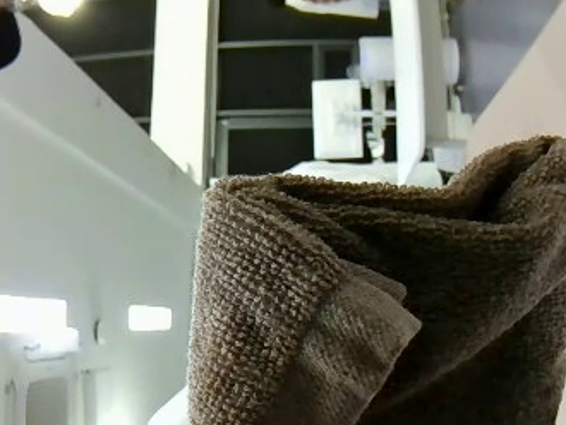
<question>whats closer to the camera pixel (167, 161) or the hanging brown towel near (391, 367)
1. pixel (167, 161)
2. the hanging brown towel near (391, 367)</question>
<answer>2</answer>
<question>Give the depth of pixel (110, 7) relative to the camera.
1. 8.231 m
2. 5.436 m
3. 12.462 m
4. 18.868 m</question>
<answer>2</answer>
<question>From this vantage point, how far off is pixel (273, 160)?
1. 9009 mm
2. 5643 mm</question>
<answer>2</answer>
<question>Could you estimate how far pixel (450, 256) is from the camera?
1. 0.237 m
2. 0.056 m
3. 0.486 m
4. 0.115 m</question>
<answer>4</answer>
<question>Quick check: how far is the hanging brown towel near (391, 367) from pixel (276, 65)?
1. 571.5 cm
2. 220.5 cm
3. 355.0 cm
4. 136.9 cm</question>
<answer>1</answer>
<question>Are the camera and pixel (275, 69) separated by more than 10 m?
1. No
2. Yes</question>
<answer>1</answer>
